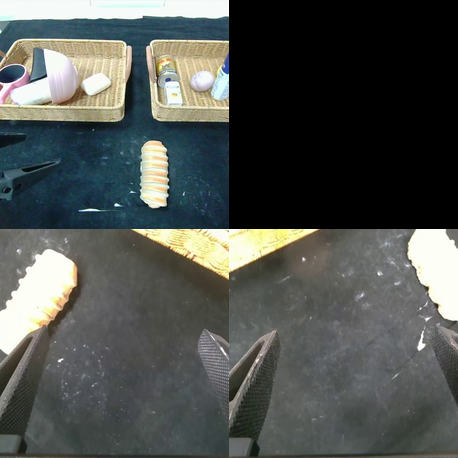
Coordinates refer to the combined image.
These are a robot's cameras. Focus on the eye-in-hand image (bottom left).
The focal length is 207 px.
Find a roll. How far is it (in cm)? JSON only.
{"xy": [36, 299], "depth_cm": 26.3}
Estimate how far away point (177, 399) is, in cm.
24.2
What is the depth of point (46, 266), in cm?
25.9
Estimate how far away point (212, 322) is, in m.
0.234
